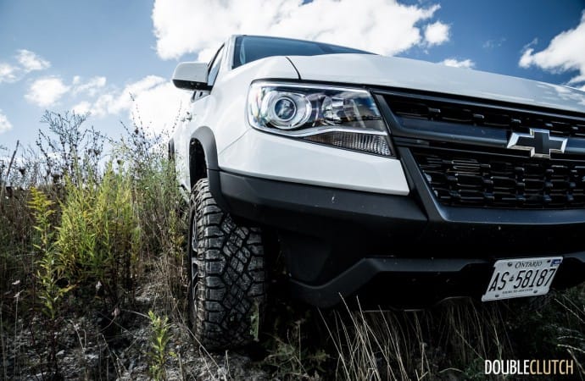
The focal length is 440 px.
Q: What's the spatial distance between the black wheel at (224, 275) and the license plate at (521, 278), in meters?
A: 1.10 metres
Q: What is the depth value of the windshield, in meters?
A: 2.71 metres
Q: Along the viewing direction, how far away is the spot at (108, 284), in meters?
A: 2.27 metres
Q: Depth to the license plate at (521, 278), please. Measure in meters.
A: 1.60 metres
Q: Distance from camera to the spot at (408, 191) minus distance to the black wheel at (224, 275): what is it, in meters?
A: -0.28 metres
